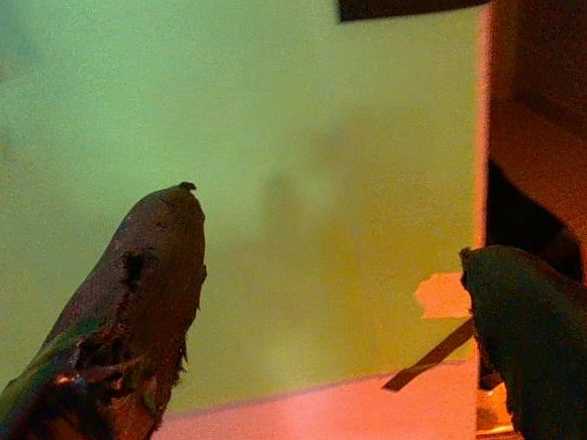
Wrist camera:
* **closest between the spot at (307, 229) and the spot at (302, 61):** the spot at (302, 61)
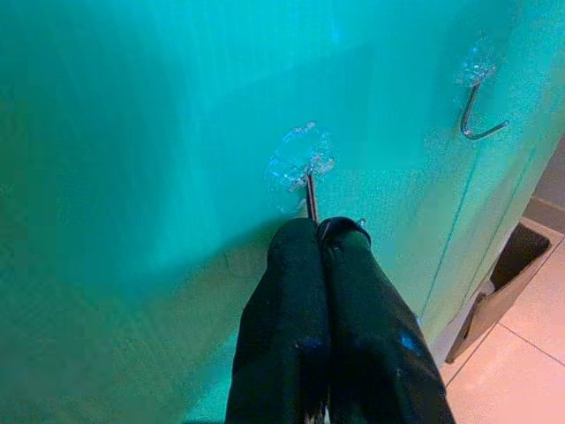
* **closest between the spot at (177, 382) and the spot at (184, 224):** the spot at (184, 224)
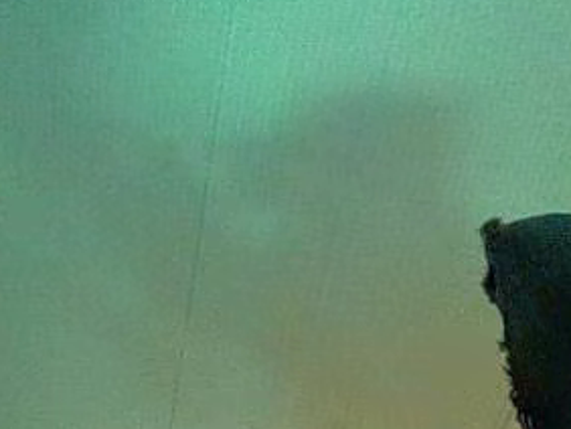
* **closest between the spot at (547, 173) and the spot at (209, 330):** the spot at (547, 173)
